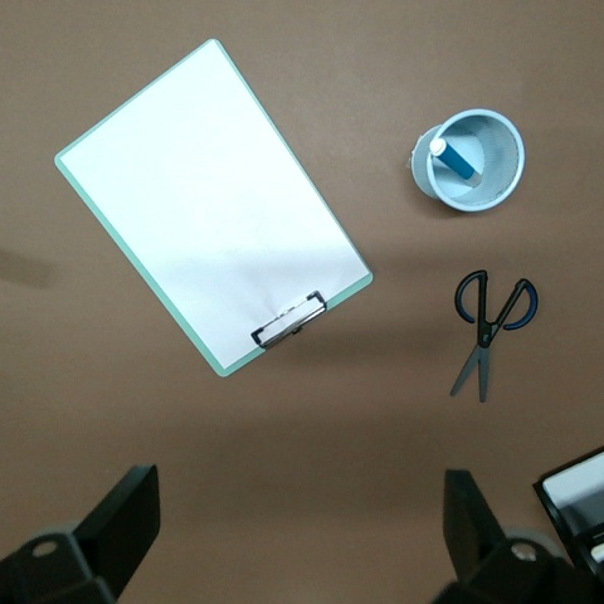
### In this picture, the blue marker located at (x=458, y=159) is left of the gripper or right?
Right

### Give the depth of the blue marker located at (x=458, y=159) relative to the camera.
491 millimeters

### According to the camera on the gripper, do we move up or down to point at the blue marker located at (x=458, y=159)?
Up

